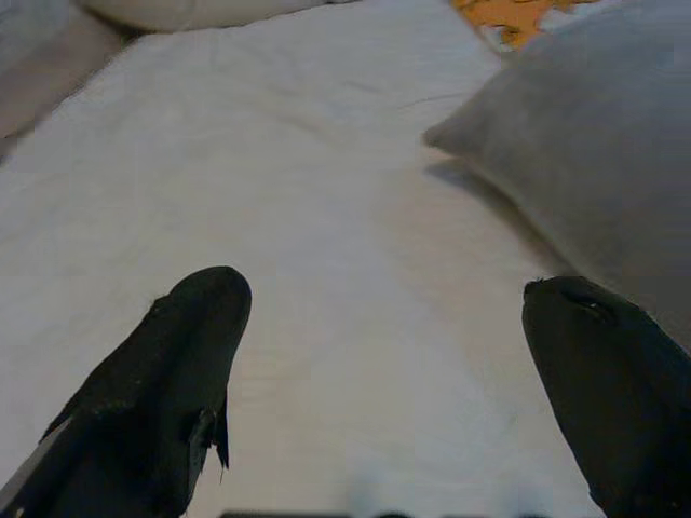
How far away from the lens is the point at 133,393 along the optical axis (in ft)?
0.195

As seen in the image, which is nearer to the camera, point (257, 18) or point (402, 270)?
point (402, 270)

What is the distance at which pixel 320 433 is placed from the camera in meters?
0.275

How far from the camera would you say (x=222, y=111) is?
62.9 cm

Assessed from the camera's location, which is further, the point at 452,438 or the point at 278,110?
the point at 278,110

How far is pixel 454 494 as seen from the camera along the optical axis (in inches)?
9.54

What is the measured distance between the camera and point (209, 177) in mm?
505

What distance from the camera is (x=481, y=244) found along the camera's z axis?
1.227 feet

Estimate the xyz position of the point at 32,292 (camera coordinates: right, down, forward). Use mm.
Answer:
(-287, 28, 399)

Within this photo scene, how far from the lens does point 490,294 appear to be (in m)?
0.335

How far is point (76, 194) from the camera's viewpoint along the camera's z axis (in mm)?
515

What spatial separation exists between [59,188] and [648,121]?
59.0 centimetres

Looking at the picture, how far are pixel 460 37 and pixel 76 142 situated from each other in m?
0.609

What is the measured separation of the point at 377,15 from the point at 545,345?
35.67 inches

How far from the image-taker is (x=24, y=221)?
1.593ft

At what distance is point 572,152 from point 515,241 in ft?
0.369

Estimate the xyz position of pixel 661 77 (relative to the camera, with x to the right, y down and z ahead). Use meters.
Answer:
(0.180, -0.107, 0.251)

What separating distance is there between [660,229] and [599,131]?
7.2 cm

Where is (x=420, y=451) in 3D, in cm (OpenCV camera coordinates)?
(4.2, 11.2, 26.0)

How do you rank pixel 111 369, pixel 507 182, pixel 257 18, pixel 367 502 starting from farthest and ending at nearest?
pixel 257 18 → pixel 507 182 → pixel 367 502 → pixel 111 369

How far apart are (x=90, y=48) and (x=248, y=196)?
0.687 meters

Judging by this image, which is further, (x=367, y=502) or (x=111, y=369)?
(x=367, y=502)

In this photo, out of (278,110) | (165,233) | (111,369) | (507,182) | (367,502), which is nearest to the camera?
(111,369)
